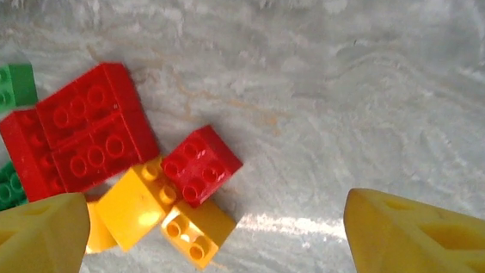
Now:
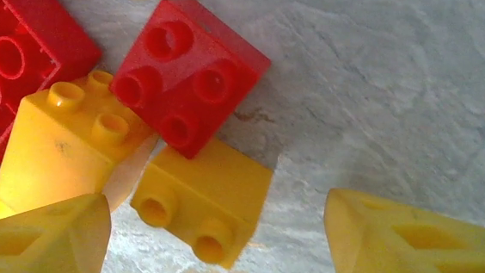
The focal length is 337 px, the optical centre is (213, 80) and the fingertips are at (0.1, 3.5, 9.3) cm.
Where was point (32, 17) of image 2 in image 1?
[133, 131]
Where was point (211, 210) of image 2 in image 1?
[200, 235]
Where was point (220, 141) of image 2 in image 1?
[211, 202]
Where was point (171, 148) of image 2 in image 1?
[186, 201]
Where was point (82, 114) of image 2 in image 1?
[155, 183]
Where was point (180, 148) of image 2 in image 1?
[190, 202]
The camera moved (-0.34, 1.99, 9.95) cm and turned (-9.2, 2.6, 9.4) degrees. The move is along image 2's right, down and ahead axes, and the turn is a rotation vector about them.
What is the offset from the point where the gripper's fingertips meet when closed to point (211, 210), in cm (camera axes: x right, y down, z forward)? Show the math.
Match in image 1: (200, 235)
Lens distortion: small
With the camera's turn undone = (200, 235) rotated by (9.2, -2.6, -9.4) degrees = (206, 175)
Disparity in y = 175 - 210 = -35 px
Pixels from centre = 175 - 80 = 95 px
Depth = (focal length * move down - pixels from centre * move ahead) / disparity = (337 * 1.99 - 95 * 9.95) / (-35) = (670.63 - 945.25) / (-35) = -274.62 / (-35) = 7.8 cm
Right of the camera = (x - centre x) * depth / focal length = (211 - 213) * 7.8 / 337 = 0.0 cm
Down from the camera = (y - centre y) * depth / focal length = (210 - 80) * 7.8 / 337 = 3.0 cm
Offset = (right, down, depth) - fingertips = (0.0, 3.0, 7.8) - (0.1, 3.5, 9.3) = (-0.1, -0.5, -1.5) cm
Is that point where the fingertips would close? maybe
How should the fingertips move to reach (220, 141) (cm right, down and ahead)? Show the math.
Match in image 1: (211, 202)
Lens distortion: small
With the camera's turn undone = (211, 202) rotated by (9.2, -2.6, -9.4) degrees = (211, 144)
Disparity in x = 211 - 220 = -9 px, too small to triangulate
Depth ~ 10.7 cm
Right of the camera = (x - centre x) * depth / focal length = (220 - 213) * 10.7 / 337 = 0.2 cm
Down from the camera = (y - centre y) * depth / focal length = (141 - 80) * 10.7 / 337 = 1.9 cm
Offset = (right, down, depth) - fingertips = (0.2, 1.9, 10.7) - (0.1, 3.5, 9.3) = (0.1, -1.6, 1.4) cm
Is that point where the fingertips would close? no
